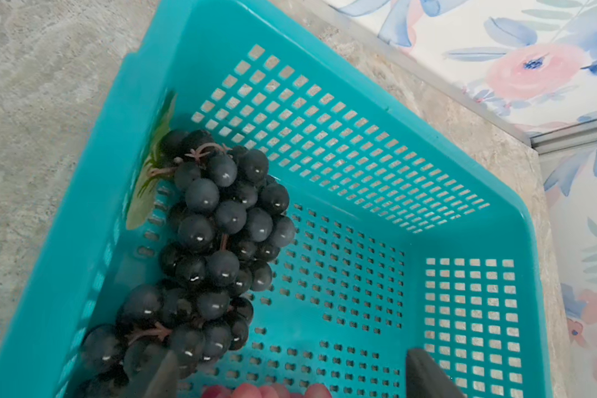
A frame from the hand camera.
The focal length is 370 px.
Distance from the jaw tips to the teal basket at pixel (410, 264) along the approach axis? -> 22.4 centimetres
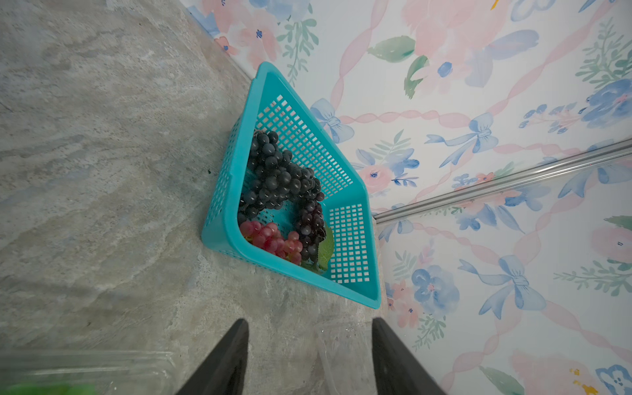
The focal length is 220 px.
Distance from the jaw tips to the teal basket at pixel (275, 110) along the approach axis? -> 31.0 centimetres
